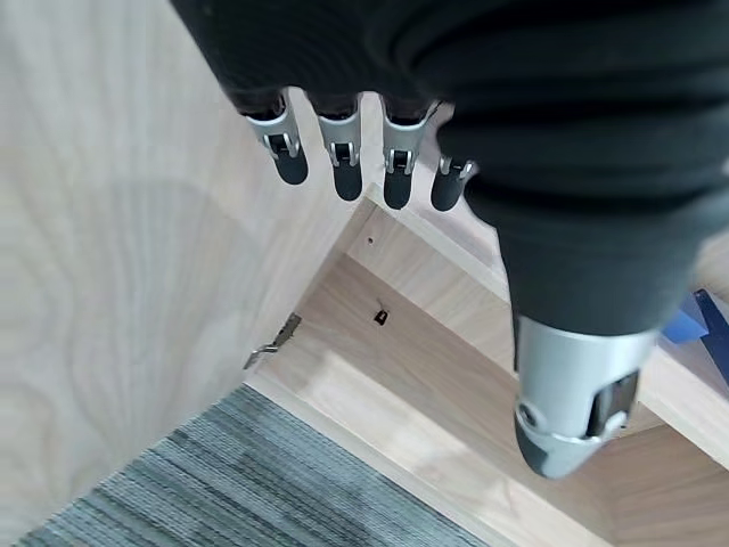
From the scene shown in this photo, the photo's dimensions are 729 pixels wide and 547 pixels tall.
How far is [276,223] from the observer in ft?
0.80

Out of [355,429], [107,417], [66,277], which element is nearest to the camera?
[66,277]

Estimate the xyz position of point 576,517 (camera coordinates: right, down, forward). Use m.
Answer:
(0.390, 0.426, 0.673)

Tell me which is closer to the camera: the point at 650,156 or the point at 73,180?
the point at 650,156

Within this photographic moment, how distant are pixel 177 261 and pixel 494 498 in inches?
25.59

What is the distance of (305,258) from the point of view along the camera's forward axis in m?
0.34

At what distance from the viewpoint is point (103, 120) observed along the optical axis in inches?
4.41

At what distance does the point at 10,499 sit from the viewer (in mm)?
281

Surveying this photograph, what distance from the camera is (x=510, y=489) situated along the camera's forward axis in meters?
0.64

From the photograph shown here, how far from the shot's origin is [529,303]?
7.7 cm

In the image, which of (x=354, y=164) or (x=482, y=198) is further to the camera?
(x=354, y=164)

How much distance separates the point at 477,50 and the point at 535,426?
0.08m

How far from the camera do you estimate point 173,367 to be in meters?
0.31

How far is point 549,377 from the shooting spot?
8.1 centimetres

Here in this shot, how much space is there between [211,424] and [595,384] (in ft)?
1.83

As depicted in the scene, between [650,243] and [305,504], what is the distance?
1.919ft

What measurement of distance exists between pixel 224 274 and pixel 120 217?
0.10 m

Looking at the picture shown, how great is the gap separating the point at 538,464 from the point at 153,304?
0.705ft

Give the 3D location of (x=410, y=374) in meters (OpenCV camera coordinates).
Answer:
(0.074, 0.153, 0.674)

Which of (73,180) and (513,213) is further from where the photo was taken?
(73,180)

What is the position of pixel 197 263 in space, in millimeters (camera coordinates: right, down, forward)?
(-105, -18, 213)

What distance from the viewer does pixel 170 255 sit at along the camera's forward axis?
188 mm

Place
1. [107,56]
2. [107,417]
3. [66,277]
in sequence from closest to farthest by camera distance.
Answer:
[107,56] → [66,277] → [107,417]
